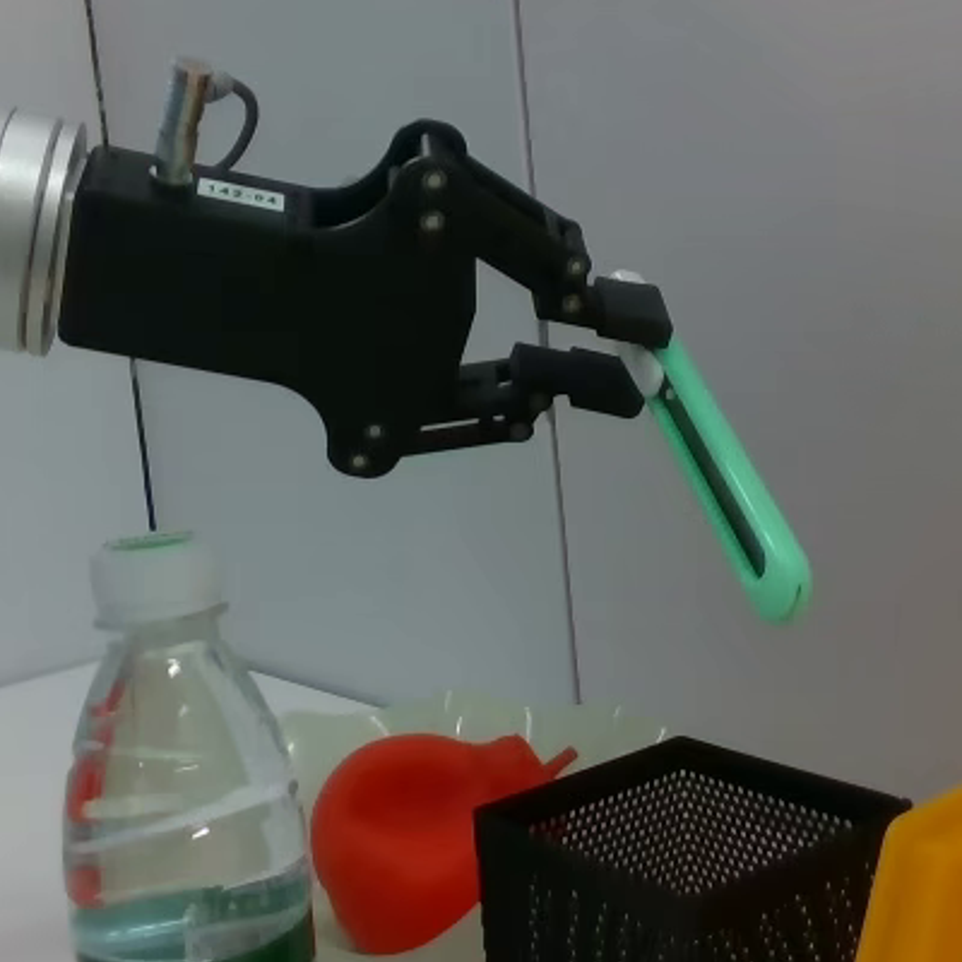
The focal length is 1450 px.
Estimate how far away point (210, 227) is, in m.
0.33
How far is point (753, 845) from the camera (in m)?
0.36
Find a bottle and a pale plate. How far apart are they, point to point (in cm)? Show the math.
Bottle: at (186, 828), depth ≈ 34.6 cm
Pale plate: at (602, 732), depth ≈ 57.2 cm
Offset in the image plane ≈ 13.4 cm
Depth offset = 57.2 − 34.6 = 22.6 cm
Distance = √(offset in the image plane² + depth offset²) = √(13.4² + 22.6²) = 26.3 cm
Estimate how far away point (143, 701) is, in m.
0.35
